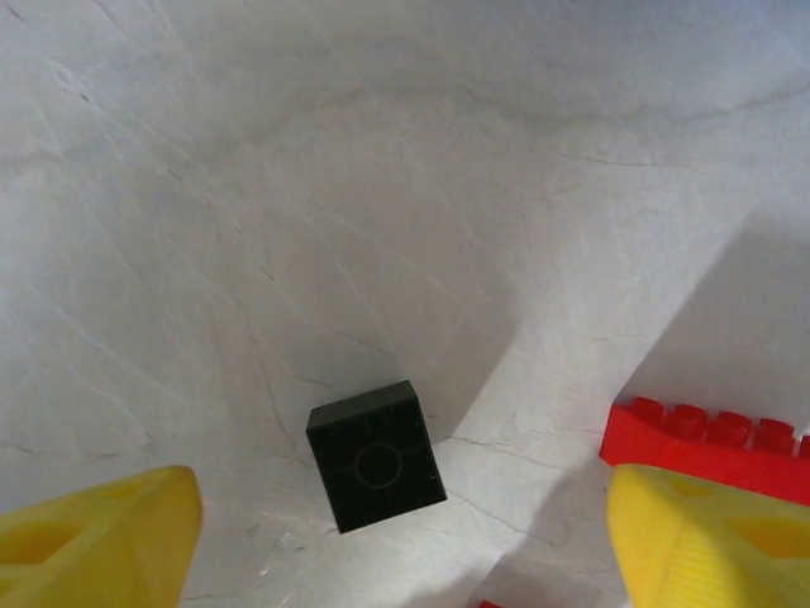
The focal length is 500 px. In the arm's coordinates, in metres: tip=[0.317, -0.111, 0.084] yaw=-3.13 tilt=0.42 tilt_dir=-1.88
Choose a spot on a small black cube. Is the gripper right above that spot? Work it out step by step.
Small black cube: pixel (376, 454)
Where the gripper would land: (378, 424)
Gap right in the picture: about 0.000 m
Gap up in the picture: about -0.008 m
Picture right, in the arm's axes = (cos(yaw), sin(yaw)) = (cos(-3.13), sin(-3.13)) = (-1.000, -0.012)
Picture up, in the arm's axes = (-sin(yaw), cos(yaw)) = (0.012, -1.000)
Move = gap right * picture right + gap up * picture up = 0.000 * (-1.000, -0.012) + (-0.008) * (0.012, -1.000) = (0.000, 0.008) m
Target = tip + move = (0.317, -0.111) + (0.000, 0.008) = (0.317, -0.103) m
Distance to move = sqrt(0.000^2 + 0.008^2) = 0.008 m
Lined up (within 0.02 m)? 0.008 < 0.02, so yes
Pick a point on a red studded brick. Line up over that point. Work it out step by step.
Red studded brick: pixel (703, 435)
Where the gripper would land: (378, 424)
Gap right in the picture: about 0.094 m
Gap up in the picture: about -0.006 m
Picture right, in the arm's axes = (cos(yaw), sin(yaw)) = (cos(-3.13), sin(-3.13)) = (-1.000, -0.012)
Picture up, in the arm's axes = (-sin(yaw), cos(yaw)) = (0.012, -1.000)
Move = gap right * picture right + gap up * picture up = 0.094 * (-1.000, -0.012) + (-0.006) * (0.012, -1.000) = (-0.094, 0.005) m
Target = tip + move = (0.317, -0.111) + (-0.094, 0.005) = (0.223, -0.106) m
Distance to move = sqrt((-0.094)^2 + 0.005^2) = 0.094 m
Already lined up (within 0.02 m)? 0.094 >= 0.02, so no
